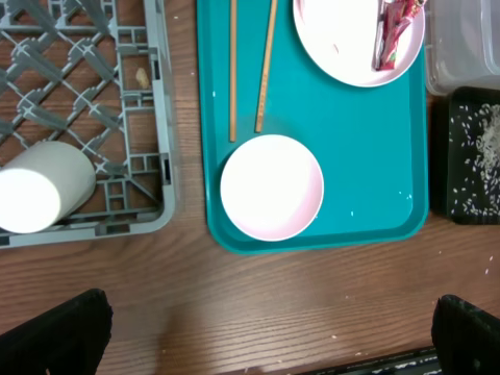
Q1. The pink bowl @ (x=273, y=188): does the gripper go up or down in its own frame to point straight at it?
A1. down

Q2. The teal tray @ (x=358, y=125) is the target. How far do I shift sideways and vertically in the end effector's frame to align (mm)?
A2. 115 mm to the right, 53 mm down

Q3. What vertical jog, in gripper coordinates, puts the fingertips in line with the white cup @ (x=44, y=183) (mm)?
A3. 44 mm down

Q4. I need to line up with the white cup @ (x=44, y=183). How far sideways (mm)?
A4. 184 mm to the left

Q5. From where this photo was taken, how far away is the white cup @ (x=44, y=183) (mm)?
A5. 271 mm

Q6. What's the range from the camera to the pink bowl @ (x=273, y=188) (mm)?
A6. 413 mm

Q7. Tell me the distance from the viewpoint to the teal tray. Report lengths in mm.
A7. 456 mm

